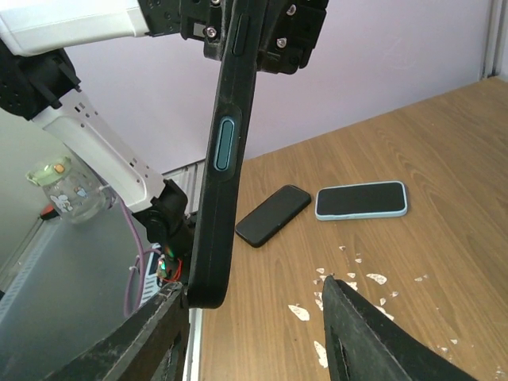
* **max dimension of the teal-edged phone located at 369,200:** 0.15 meters
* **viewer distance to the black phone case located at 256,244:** 0.55 meters
